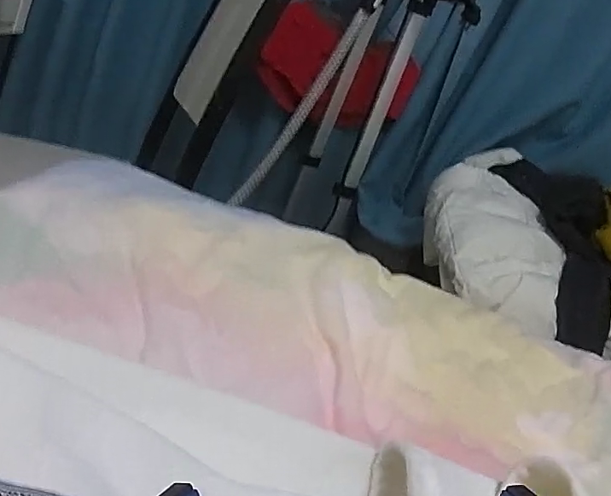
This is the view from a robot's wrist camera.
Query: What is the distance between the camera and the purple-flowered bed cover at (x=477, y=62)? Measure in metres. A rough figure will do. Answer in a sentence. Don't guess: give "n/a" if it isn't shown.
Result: n/a
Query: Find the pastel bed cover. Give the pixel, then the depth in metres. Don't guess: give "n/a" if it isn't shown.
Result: (x=260, y=296), 0.5 meters
